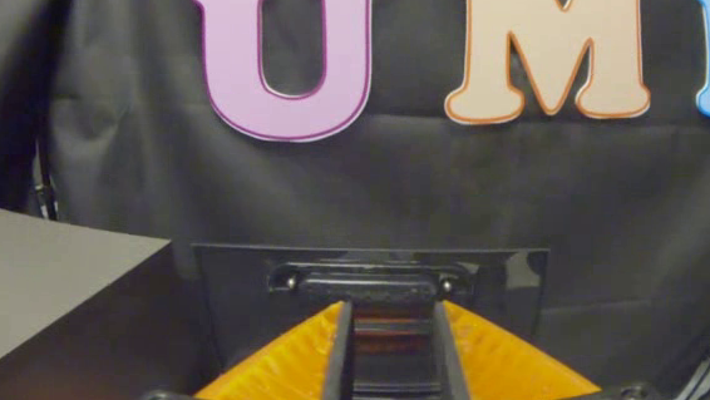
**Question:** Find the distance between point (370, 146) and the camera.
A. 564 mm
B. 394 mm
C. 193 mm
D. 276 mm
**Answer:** A

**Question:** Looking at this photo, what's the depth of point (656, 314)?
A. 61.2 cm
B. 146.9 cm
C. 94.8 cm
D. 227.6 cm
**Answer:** A

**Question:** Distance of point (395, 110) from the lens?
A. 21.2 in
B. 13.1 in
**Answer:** A

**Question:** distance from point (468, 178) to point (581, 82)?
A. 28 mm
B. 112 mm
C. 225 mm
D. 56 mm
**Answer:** C

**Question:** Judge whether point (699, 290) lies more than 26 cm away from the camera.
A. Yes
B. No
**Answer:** A

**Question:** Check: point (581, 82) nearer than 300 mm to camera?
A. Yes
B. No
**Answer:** B

